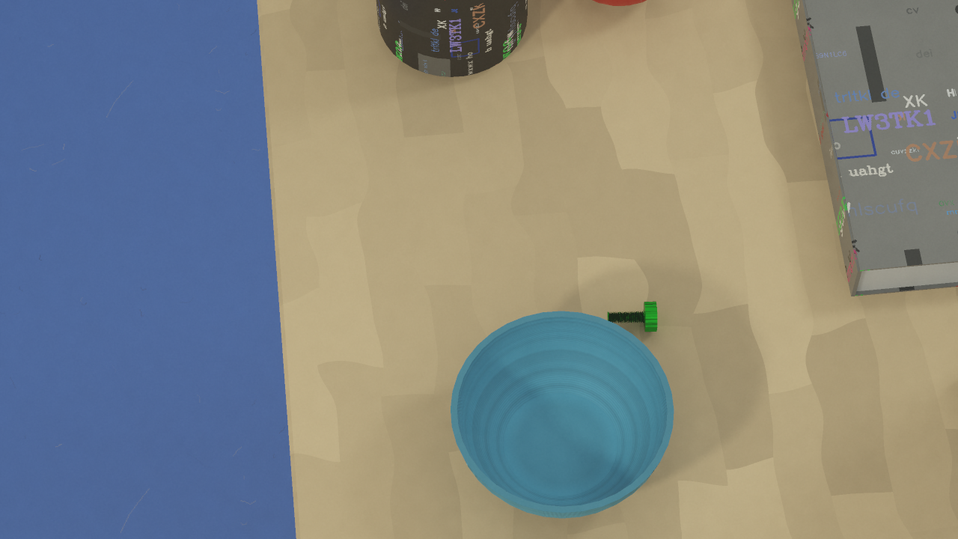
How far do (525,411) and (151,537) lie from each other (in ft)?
2.415

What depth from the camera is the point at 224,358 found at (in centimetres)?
183.8

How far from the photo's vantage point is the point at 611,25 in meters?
1.204

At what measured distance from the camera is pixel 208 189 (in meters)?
1.913

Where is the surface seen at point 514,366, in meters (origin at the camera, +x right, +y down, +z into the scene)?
(0.017, 0.045, 1.089)

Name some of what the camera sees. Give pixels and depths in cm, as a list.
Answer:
- bowl [562,413]: 109.2 cm

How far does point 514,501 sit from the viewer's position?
1.031m

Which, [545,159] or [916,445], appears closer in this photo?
[916,445]

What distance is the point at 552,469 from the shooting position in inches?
42.46

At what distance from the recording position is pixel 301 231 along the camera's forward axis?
114.6 centimetres

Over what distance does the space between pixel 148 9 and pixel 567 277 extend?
0.956 m

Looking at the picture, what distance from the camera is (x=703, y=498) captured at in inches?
42.32

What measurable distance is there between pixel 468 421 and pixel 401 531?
59mm

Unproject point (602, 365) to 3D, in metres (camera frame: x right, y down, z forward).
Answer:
(0.058, 0.045, 1.089)

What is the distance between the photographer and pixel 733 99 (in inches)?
46.50

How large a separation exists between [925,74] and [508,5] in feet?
0.685

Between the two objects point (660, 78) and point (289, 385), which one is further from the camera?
point (660, 78)
